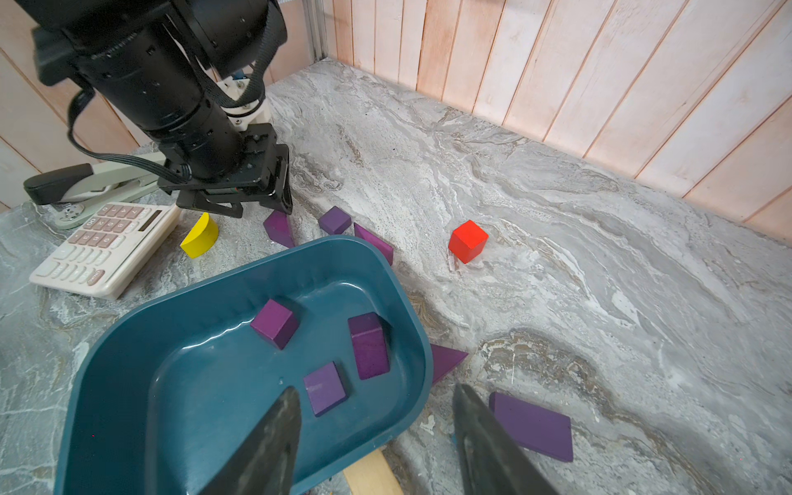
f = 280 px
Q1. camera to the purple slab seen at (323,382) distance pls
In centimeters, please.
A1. Around 24.5 cm.

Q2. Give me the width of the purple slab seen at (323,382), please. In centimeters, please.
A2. Just about 2.9 cm.

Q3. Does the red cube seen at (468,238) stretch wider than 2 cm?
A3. Yes.

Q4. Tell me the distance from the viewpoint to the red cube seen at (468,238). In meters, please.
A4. Roughly 0.319 m.

